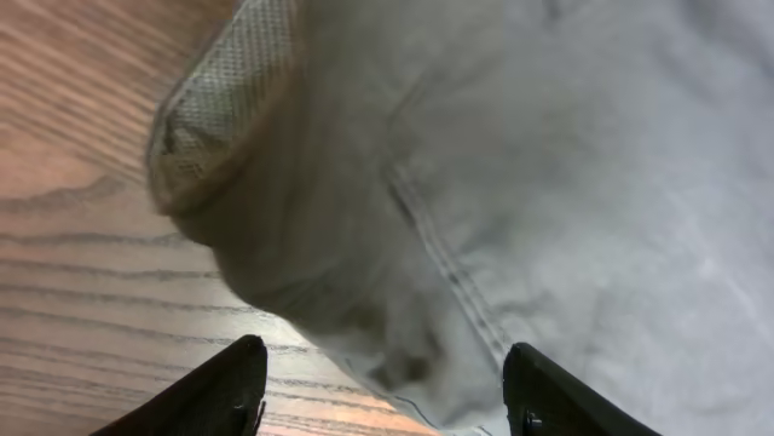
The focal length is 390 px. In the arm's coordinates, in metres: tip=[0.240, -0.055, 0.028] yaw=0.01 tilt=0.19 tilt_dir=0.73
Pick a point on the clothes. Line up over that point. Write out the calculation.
Clothes: pixel (399, 242)
Where the gripper would land: (373, 300)
Error right in the image ~ 0.008 m
Error up in the image ~ 0.018 m
Image right, in the arm's axes = (cos(yaw), sin(yaw)) = (cos(0.01), sin(0.01)) = (1.000, 0.010)
Image up, in the arm's axes = (-sin(yaw), cos(yaw)) = (-0.010, 1.000)
Move = error right * image right + error up * image up = 0.008 * (1.000, 0.010) + 0.018 * (-0.010, 1.000) = (0.008, 0.018) m
New position = tip + move = (0.240, -0.055) + (0.008, 0.018) = (0.248, -0.037) m
Length of the move = sqrt(0.008**2 + 0.018**2) = 0.01970 m
Lined up to begin with (within 0.02 m)? 0.01970 < 0.02, so yes
